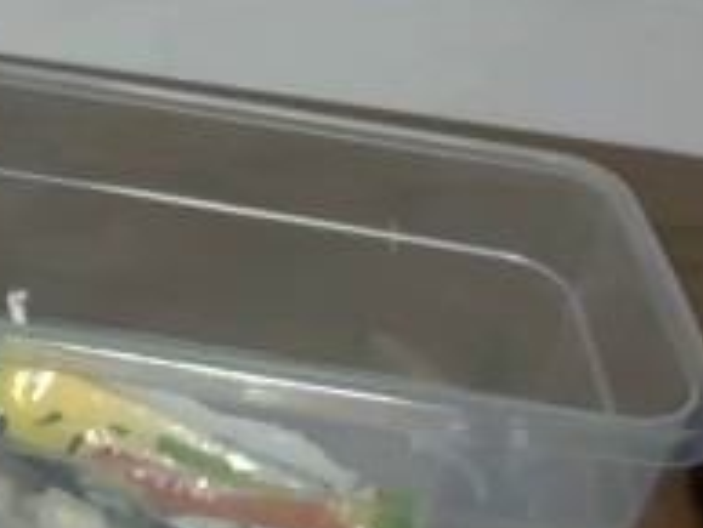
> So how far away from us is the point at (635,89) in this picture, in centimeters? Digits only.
62.9
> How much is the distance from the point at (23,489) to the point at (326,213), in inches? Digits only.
5.3
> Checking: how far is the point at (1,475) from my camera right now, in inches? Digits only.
10.6
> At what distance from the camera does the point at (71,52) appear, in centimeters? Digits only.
60.9
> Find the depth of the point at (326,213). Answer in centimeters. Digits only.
36.6
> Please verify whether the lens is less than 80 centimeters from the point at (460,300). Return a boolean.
true
